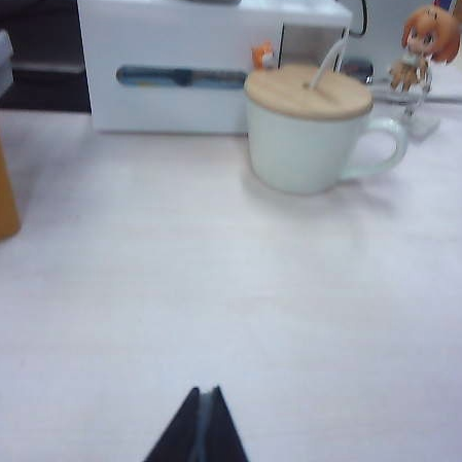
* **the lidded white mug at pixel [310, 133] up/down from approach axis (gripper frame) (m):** down: 0.048
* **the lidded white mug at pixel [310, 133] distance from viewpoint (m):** 0.344
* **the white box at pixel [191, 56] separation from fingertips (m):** 0.364
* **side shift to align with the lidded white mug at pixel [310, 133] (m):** right: 0.049
